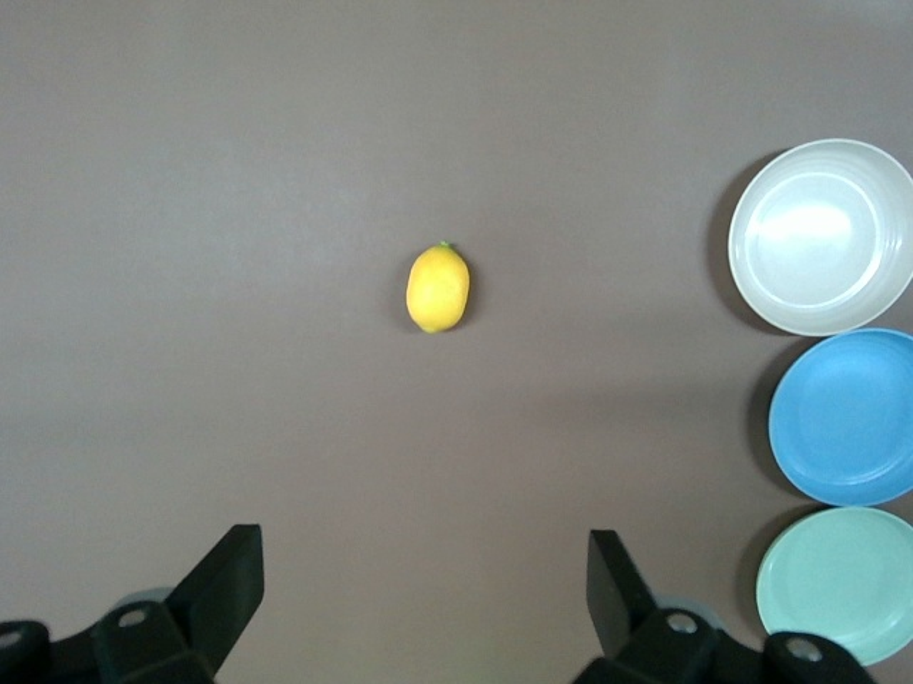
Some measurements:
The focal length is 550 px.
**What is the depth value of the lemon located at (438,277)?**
roughly 54.3 cm

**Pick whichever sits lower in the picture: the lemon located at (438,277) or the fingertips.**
the fingertips

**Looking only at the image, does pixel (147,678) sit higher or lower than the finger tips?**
lower

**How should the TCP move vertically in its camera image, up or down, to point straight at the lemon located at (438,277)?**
up

